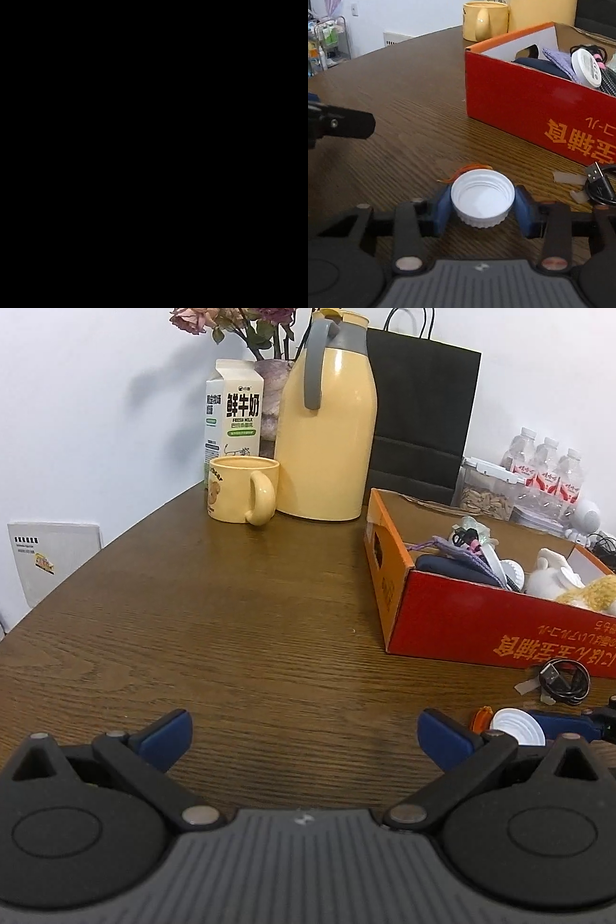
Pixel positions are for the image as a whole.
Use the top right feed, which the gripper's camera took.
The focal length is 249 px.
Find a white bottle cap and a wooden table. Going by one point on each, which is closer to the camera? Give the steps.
White bottle cap: at (482, 197), depth ≈ 13.8 cm
Wooden table: at (402, 105), depth ≈ 27.3 cm
Comparison: 13.8 < 27.3
Closer: white bottle cap
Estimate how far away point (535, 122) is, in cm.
20.5
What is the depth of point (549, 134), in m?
0.202
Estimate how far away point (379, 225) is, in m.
0.086
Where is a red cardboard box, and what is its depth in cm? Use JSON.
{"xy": [599, 132], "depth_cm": 17.2}
